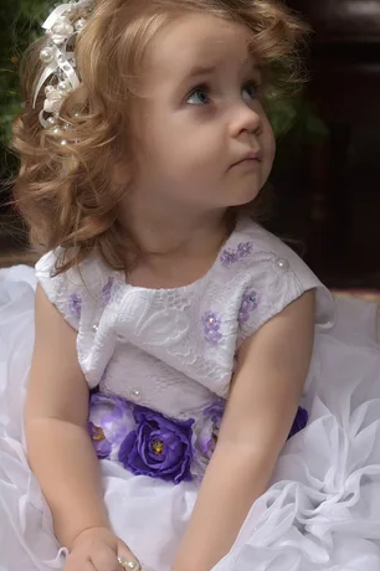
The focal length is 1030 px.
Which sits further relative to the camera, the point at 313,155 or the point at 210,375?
the point at 313,155

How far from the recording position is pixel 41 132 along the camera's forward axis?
1072mm

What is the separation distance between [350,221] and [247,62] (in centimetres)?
160

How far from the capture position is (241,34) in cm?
101

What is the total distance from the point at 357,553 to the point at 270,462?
0.14 meters

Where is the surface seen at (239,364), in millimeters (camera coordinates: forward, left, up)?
(1044, -50, -80)

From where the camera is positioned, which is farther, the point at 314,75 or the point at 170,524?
the point at 314,75

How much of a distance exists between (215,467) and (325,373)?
0.65 ft

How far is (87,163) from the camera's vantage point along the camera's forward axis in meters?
1.01

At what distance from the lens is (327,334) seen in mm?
1196

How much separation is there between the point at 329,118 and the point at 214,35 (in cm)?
166

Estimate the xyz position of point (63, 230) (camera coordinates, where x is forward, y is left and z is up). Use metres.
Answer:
(1.06, 0.13, 0.06)

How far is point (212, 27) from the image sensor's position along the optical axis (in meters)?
0.99

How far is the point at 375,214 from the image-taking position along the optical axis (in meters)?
2.63

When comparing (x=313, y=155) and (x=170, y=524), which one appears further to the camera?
(x=313, y=155)

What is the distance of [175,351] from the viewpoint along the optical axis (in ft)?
3.42

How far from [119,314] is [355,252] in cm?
139

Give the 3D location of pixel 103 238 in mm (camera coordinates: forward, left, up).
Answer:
(1075, 90, 48)

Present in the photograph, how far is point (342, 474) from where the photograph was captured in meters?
0.98

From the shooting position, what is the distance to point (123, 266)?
1074 millimetres

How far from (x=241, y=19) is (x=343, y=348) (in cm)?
38
